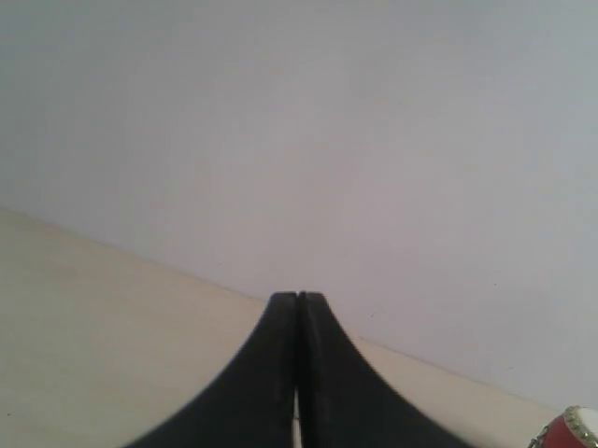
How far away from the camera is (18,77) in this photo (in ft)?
2.036

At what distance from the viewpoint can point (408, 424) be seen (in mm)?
64

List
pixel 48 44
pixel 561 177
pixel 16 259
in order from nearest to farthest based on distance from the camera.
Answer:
pixel 16 259 < pixel 48 44 < pixel 561 177

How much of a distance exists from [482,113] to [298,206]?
0.941 ft

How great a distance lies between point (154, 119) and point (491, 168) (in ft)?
1.572

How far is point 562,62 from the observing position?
622 millimetres

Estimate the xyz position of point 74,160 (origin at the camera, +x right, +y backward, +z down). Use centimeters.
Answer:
(-31.2, -65.0, -6.0)

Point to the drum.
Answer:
(572, 431)

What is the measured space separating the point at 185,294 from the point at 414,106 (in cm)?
40.7

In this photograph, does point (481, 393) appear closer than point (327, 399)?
No

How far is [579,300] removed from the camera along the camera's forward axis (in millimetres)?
718

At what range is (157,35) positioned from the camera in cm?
60.8

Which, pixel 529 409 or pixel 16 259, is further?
pixel 529 409

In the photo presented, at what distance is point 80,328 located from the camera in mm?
486

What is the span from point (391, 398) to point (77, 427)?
382 mm

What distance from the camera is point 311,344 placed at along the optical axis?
0.089m

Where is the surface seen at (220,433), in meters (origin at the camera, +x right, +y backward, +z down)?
(-0.010, -0.061, 0.030)

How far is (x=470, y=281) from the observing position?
708mm
